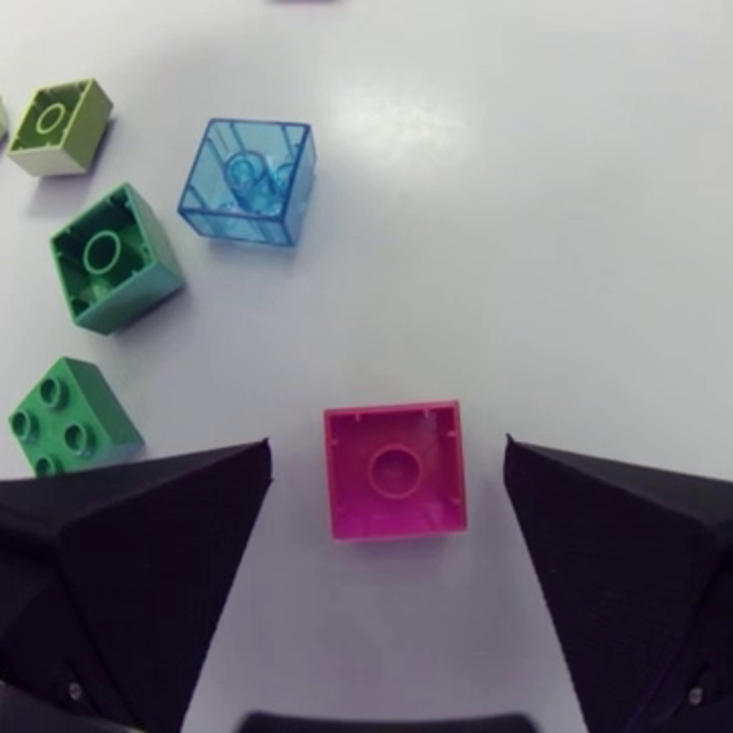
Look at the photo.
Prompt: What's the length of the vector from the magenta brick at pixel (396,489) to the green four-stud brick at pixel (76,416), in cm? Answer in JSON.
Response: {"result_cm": 9.0}

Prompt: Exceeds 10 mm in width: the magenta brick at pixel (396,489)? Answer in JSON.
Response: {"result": true}

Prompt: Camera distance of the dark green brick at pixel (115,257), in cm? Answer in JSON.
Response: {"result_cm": 11.3}

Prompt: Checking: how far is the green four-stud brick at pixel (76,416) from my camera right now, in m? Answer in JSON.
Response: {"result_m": 0.107}

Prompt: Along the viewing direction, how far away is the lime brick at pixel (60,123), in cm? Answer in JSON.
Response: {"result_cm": 12.3}

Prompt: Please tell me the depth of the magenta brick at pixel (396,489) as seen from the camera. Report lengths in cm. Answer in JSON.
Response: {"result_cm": 10.5}

